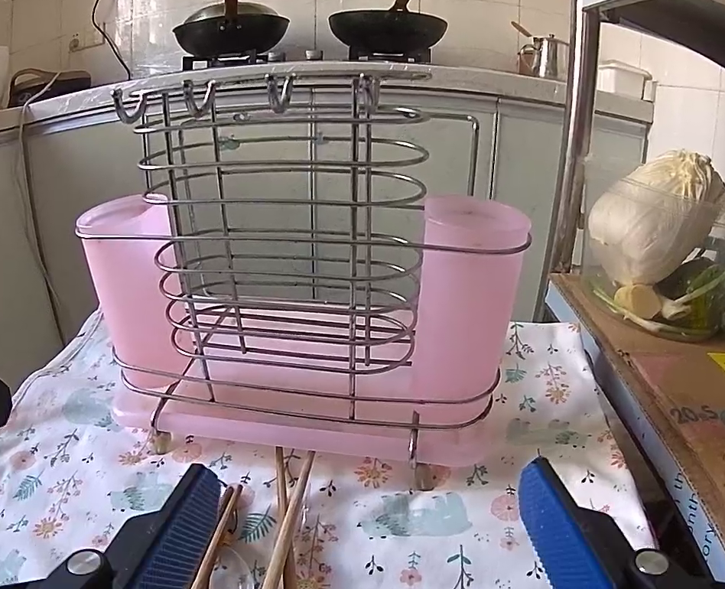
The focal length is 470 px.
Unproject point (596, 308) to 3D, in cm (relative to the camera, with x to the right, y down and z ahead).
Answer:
(25.5, 1.1, 47.3)

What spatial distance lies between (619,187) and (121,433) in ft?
1.714

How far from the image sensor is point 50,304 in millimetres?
1156

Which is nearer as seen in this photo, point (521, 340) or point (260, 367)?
point (260, 367)

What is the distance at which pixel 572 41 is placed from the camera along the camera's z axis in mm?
488

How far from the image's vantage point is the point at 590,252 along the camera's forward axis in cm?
47.8

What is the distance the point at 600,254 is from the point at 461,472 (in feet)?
0.976

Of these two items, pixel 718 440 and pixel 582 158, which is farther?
pixel 582 158

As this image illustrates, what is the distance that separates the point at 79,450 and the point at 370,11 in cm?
110.6

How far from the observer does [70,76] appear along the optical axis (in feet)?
3.822

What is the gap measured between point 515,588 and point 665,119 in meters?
1.048

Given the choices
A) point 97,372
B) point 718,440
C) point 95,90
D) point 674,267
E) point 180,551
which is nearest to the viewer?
point 180,551

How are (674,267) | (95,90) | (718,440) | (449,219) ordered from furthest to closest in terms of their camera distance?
(95,90), (674,267), (718,440), (449,219)

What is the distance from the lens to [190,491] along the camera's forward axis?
0.302 feet

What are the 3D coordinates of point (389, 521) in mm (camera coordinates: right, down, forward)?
(16, 134, 257)

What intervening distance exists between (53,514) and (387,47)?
1.217 metres

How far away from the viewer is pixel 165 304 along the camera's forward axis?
0.290 metres

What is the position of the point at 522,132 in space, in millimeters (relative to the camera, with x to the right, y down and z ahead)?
(350, -364, 963)

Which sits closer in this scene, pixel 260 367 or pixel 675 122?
pixel 260 367

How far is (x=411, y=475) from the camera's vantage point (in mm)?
295

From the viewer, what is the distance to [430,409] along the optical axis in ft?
0.917

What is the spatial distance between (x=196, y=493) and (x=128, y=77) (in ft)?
5.821

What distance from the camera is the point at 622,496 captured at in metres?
0.249
